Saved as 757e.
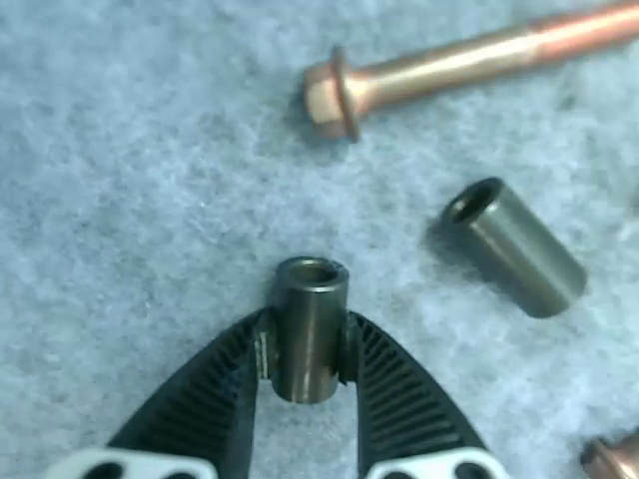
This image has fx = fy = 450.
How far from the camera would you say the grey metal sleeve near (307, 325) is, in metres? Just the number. 0.106
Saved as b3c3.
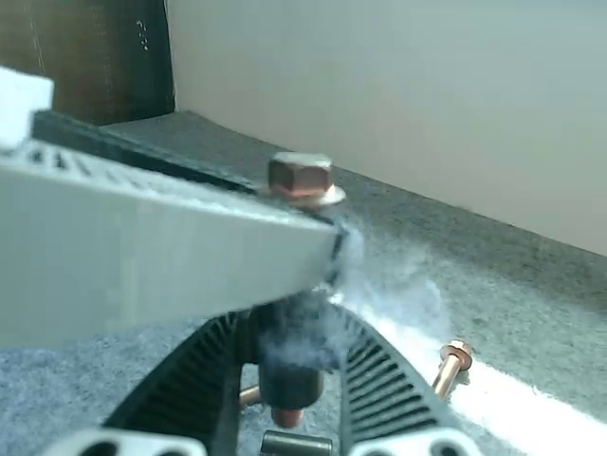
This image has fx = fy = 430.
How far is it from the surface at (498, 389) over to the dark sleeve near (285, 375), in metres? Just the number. 0.197
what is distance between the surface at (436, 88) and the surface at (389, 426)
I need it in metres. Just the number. 0.421
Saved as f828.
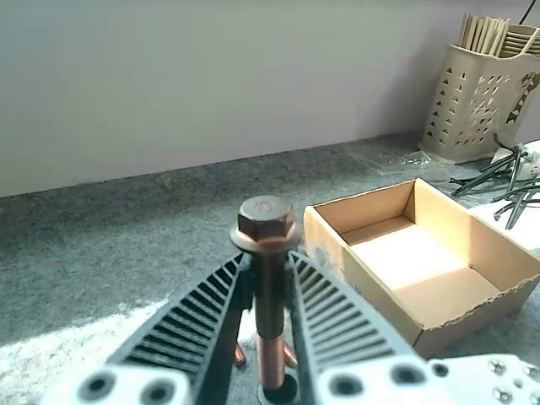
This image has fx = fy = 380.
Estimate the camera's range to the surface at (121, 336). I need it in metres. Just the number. 0.287
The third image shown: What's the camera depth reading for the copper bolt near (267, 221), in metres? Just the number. 0.107
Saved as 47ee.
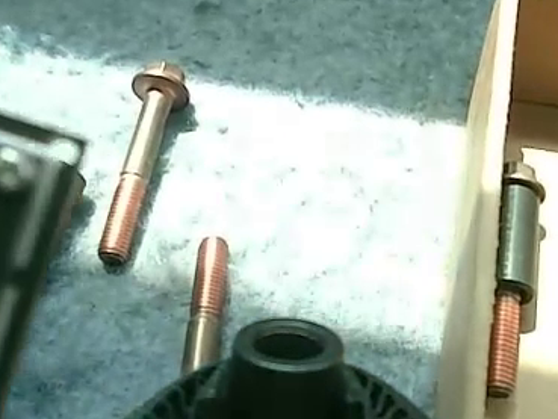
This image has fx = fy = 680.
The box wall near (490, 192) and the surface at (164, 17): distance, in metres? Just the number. 0.166
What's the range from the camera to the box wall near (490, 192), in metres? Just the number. 0.166
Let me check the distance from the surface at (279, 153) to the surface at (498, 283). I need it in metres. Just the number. 0.089
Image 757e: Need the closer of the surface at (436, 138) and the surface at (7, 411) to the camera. surface at (436, 138)
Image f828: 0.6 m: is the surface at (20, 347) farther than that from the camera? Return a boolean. false
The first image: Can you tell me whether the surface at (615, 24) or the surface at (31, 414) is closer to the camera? surface at (615, 24)
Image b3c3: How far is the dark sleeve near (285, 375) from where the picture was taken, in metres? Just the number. 0.113
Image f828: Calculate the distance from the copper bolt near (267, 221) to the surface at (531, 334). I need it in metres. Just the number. 0.322
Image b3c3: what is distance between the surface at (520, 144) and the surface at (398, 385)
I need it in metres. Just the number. 0.387
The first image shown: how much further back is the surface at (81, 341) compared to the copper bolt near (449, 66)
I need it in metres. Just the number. 0.036
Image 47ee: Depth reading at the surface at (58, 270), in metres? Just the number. 0.217
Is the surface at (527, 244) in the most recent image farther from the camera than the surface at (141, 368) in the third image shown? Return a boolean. true
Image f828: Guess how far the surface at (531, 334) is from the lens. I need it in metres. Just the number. 0.317
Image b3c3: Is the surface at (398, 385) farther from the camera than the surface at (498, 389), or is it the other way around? surface at (498, 389)
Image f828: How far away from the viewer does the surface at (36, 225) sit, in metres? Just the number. 0.383
